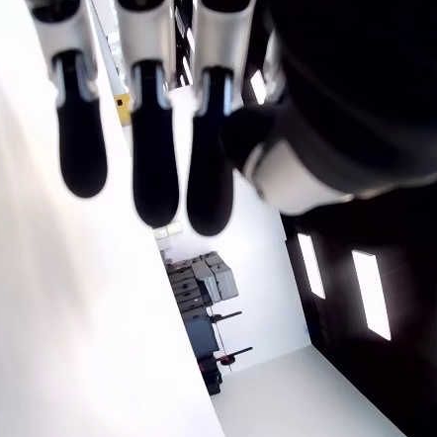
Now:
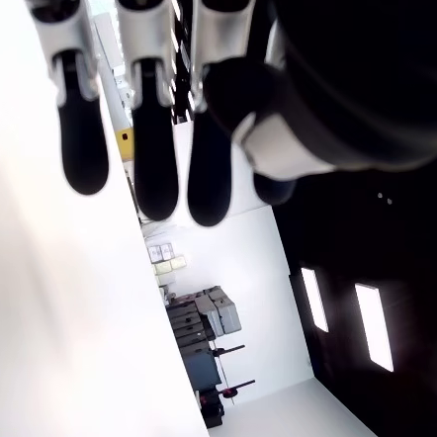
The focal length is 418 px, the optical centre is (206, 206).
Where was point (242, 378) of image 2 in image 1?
[239, 345]
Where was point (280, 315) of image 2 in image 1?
[277, 281]
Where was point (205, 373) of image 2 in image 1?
[202, 339]
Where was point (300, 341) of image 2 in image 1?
[296, 308]
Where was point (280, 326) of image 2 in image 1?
[277, 292]
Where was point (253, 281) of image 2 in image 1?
[250, 246]
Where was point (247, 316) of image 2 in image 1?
[244, 282]
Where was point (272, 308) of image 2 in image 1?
[269, 274]
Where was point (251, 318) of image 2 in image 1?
[248, 284]
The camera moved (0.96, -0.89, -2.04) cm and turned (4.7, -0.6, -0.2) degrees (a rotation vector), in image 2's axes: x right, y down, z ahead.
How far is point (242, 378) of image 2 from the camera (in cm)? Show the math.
Match in image 1: (239, 345)
Lens distortion: too large to triangulate
Estimated depth ≈ 431.5 cm
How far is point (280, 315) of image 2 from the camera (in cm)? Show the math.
Match in image 1: (277, 281)
Lens distortion: too large to triangulate
Estimated depth ≈ 433.1 cm
